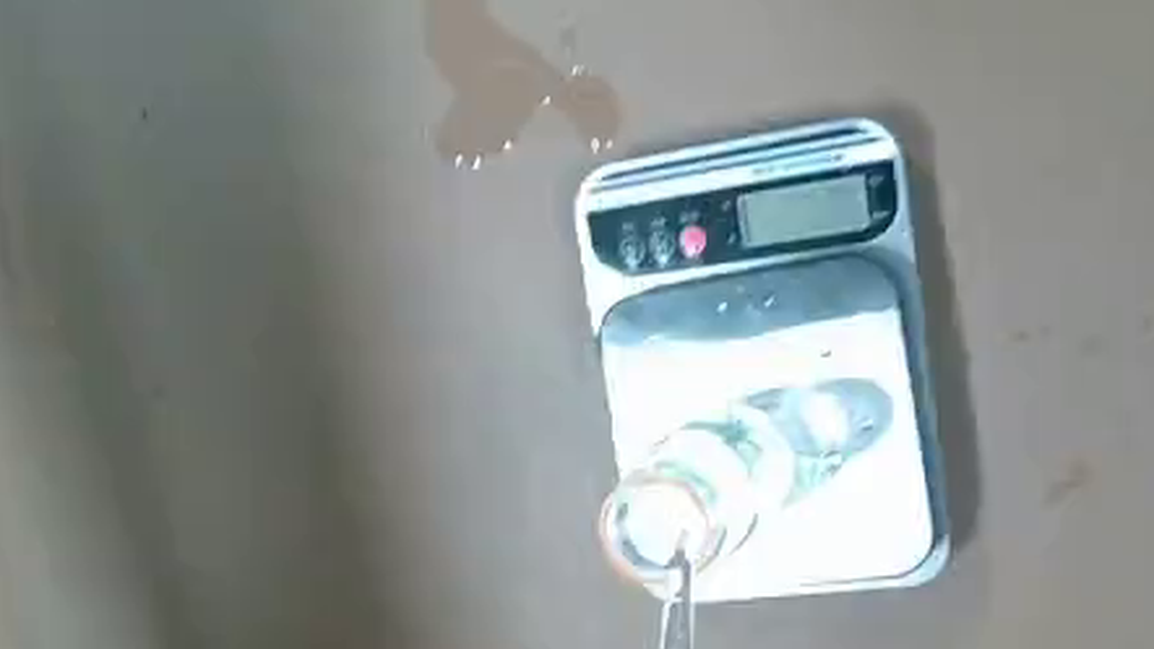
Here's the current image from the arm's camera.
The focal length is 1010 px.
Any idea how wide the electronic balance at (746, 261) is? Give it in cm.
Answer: roughly 14.0 cm
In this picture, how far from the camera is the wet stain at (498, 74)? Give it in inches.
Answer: Maybe 18.6 in.
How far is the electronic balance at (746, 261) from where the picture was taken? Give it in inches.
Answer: Roughly 17.4 in from the viewpoint.
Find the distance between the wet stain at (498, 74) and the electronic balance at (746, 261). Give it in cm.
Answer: It comes to 15.3 cm.
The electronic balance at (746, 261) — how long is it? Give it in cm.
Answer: 20.5 cm end to end.
